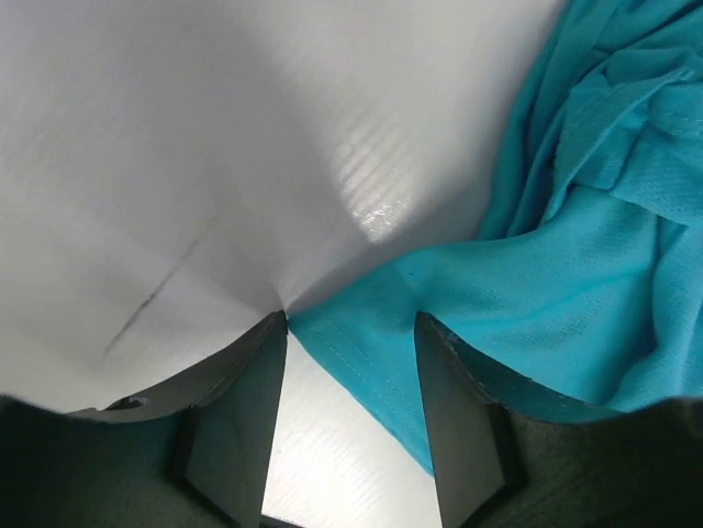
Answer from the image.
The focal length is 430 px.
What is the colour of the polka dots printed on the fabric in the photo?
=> The fabric has no polka dots, as it is a plain teal colour.
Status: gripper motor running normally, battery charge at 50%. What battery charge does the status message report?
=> The status message reports a battery charge of 50%.
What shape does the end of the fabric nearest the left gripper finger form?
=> It forms a pointed, roughly triangular corner.
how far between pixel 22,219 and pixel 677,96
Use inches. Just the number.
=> 7.1
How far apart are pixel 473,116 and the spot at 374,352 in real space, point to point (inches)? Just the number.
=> 3.4
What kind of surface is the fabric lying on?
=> The fabric is lying on a smooth, pale, slightly reflective surface.
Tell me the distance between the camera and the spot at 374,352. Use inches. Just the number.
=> 6.2
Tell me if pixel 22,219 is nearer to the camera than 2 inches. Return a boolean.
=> false
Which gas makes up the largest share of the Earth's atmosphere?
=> Nitrogen
